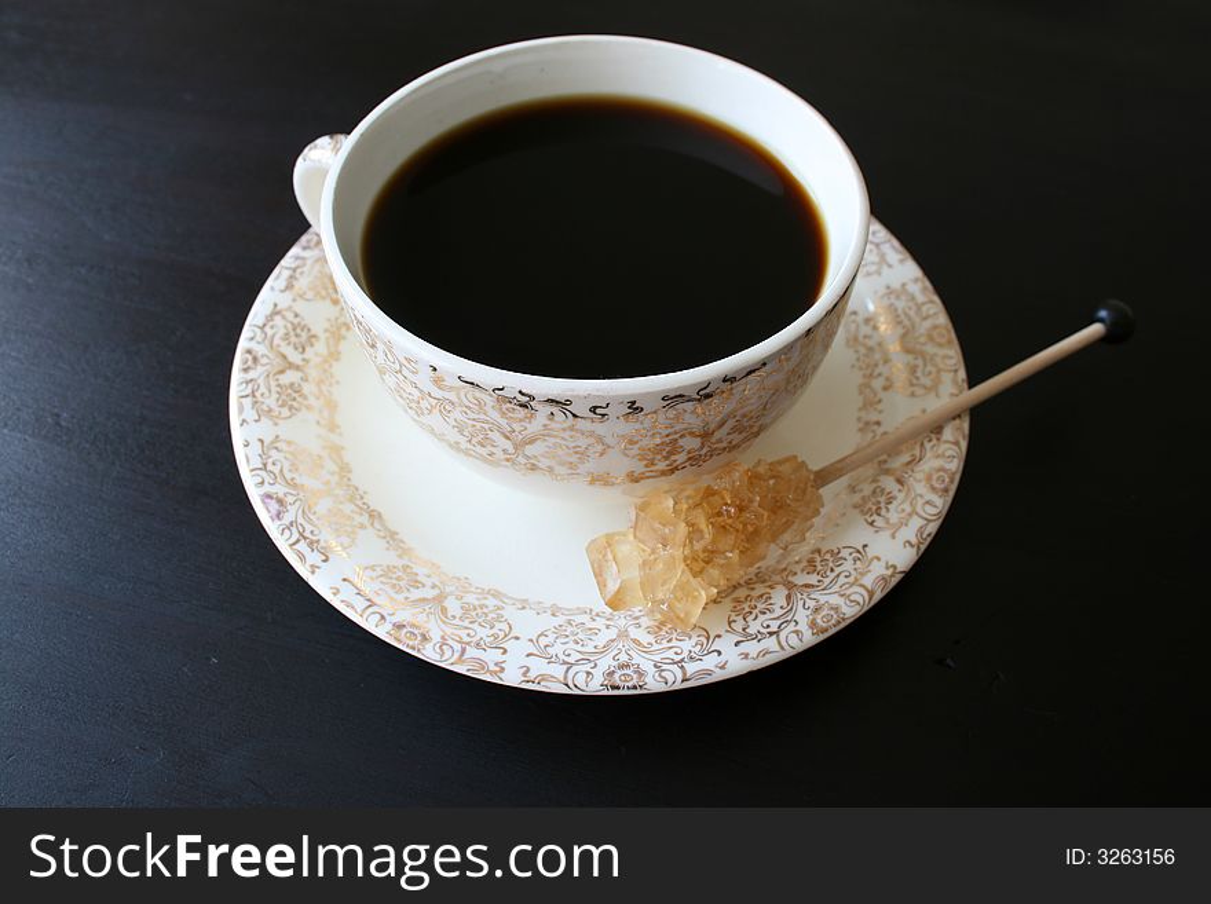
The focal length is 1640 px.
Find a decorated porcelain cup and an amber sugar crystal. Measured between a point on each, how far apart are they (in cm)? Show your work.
Decorated porcelain cup: at (588, 406), depth ≈ 27.5 cm
Amber sugar crystal: at (703, 538), depth ≈ 29.6 cm
Difference across the image ≈ 3.1 cm
Depth difference = 29.6 - 27.5 = 2.1 cm
Straight-line distance = √(difference across the image² + depth difference²) = √(3.1² + 2.1²) = 3.7 cm
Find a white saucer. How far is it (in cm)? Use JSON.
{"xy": [529, 548], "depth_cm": 31.2}
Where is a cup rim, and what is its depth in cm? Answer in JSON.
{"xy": [629, 381], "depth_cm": 27.2}
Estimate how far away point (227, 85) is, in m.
0.420
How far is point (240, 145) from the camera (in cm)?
40.6
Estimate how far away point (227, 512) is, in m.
0.337
